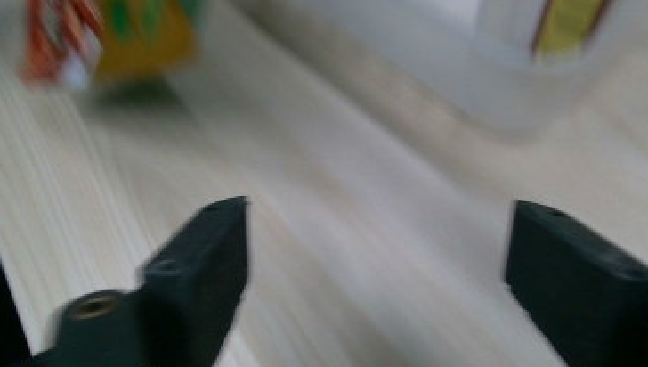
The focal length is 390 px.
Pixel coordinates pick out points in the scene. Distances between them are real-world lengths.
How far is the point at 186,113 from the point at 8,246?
0.338 feet

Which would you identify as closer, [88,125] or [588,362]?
[588,362]

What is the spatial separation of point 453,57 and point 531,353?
0.115 metres

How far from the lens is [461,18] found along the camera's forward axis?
0.147m

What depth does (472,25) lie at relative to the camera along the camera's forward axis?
5.84 inches

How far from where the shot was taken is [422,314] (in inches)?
5.48

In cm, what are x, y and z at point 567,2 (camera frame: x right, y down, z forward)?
(9.4, -7.0, 14.7)

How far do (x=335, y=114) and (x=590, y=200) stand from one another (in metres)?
0.120

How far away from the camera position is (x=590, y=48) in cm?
12.5

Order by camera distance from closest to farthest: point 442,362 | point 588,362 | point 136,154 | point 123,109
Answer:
point 588,362
point 442,362
point 136,154
point 123,109

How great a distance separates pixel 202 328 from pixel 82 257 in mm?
136

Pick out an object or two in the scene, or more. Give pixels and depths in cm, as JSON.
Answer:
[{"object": "held bag", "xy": [114, 24], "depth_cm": 16.9}, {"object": "container", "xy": [461, 59], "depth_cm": 15.5}]

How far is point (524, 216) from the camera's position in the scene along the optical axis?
0.087m

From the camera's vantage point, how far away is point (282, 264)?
15.8 centimetres

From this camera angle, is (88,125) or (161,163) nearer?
(161,163)

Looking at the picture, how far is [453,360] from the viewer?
0.425 ft

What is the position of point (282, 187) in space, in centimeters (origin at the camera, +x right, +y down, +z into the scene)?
(-1.9, 0.2, 17.9)

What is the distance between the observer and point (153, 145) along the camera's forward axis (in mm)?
205
